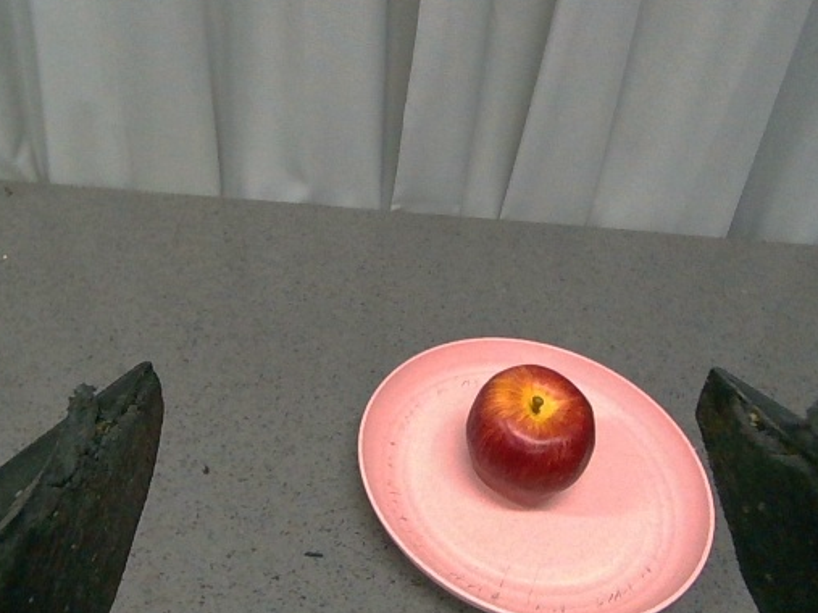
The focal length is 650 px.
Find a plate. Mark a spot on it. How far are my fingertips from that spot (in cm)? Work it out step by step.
Where the fingertips would meet: at (430, 386), depth ~ 10.2 cm
Plate: at (597, 558), depth ~ 38.4 cm
Ahead = object depth - fingertip depth = 38.4 - 10.2 = 28.2 cm
Right of the fingertips ~ 12.9 cm
Down from the fingertips ~ 15.5 cm
Total distance = sqrt(ahead**2 + right**2 + down**2) = sqrt(28.2**2 + 12.9**2 + 15.5**2) = 34.7 cm
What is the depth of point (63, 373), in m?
0.501
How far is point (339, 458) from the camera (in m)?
0.443
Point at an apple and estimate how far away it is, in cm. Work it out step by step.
Location: (530, 421)
Opposite edges: (495, 491), (564, 376)
Apparent size = sqrt((564 - 495)**2 + (491 - 376)**2) = 134 px
True size ~ 8.4 cm
Distance = focal length * true size / apparent size = 650 * 8.4 / 134 = 40.7 cm
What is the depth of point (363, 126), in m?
0.693
